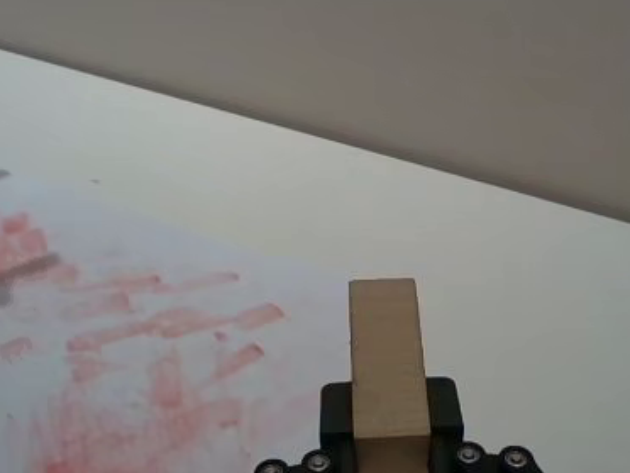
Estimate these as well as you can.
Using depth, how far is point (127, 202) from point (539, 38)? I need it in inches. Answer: 9
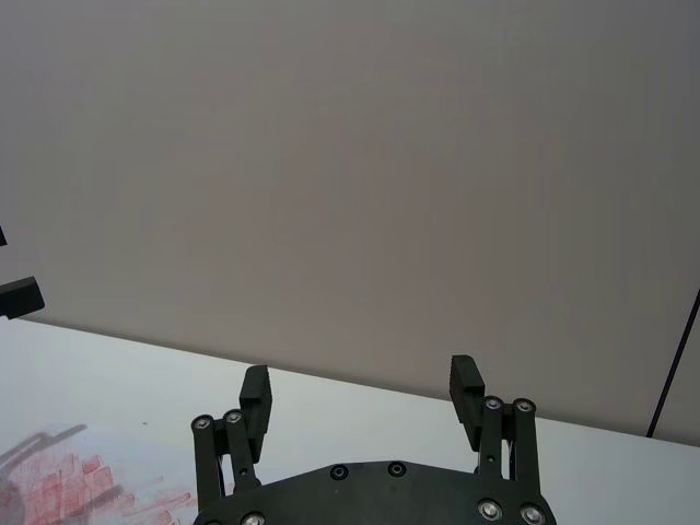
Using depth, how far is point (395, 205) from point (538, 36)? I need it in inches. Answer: 6
